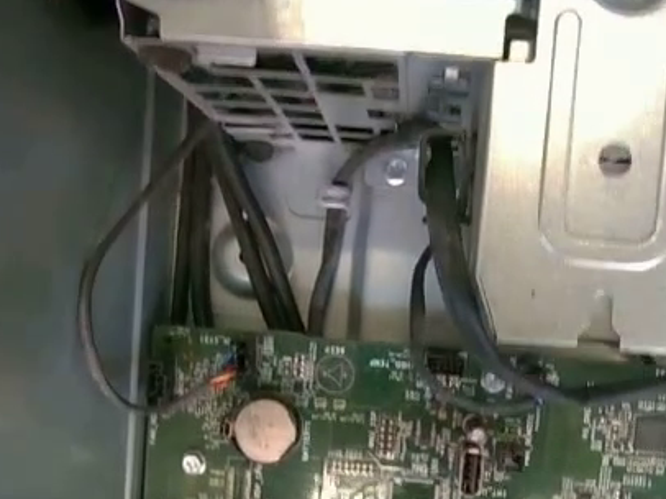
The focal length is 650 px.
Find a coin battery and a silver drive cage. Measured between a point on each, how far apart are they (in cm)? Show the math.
Coin battery: at (264, 427), depth ≈ 20.4 cm
Silver drive cage: at (606, 141), depth ≈ 12.2 cm
Difference across the image ≈ 10.4 cm
Depth difference = 20.4 - 12.2 = 8.2 cm
Total distance = √(difference across the image² + depth difference²) = √(10.4² + 8.2²) = 13.2 cm
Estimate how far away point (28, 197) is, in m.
0.139
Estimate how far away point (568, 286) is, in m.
0.124
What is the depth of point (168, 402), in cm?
21.1
